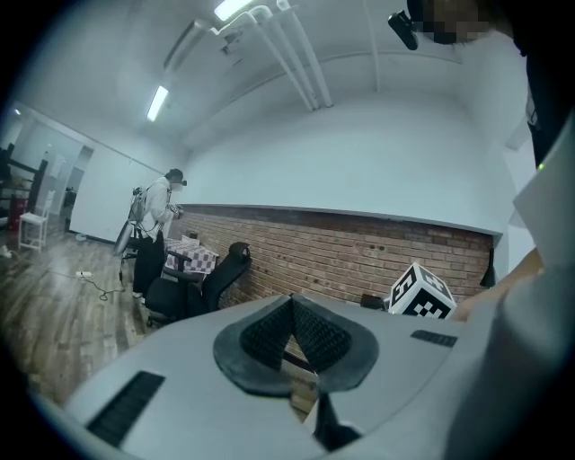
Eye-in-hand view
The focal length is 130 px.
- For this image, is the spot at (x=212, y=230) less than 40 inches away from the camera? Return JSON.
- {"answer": false}
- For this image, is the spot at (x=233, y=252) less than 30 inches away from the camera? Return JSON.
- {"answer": false}
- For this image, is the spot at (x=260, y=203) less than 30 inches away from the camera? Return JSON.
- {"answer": false}
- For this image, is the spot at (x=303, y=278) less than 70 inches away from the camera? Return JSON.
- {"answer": true}
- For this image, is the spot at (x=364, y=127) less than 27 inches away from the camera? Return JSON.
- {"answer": false}
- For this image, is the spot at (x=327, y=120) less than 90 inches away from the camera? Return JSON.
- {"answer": true}
